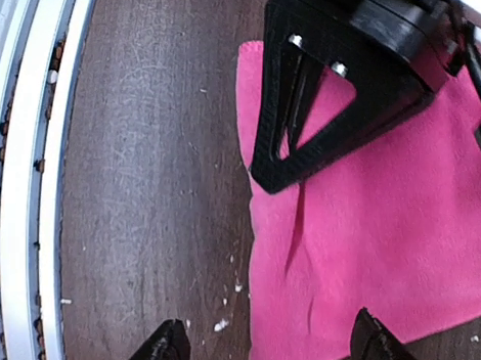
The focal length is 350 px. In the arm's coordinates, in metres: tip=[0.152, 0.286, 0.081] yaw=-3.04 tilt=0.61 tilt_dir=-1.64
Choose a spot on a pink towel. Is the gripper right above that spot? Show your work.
Pink towel: at (405, 231)
Where the gripper would land: (255, 294)
Error right in the picture ≈ 0.074 m
Error up in the picture ≈ 0.027 m
Picture right, in the arm's axes = (cos(yaw), sin(yaw)) = (cos(-3.04), sin(-3.04)) = (-0.995, -0.101)
Picture up, in the arm's axes = (-sin(yaw), cos(yaw)) = (0.101, -0.995)
Move = error right × picture right + error up × picture up = 0.074 × (-0.995, -0.101) + 0.027 × (0.101, -0.995) = (-0.071, -0.034) m
Target = tip + move = (0.152, 0.286) + (-0.071, -0.034) = (0.081, 0.252) m
Length of the move = √((-0.071)² + (-0.034)²) = 0.079 m
Lined up (within 0.02 m)? 0.079 ≥ 0.02, so no
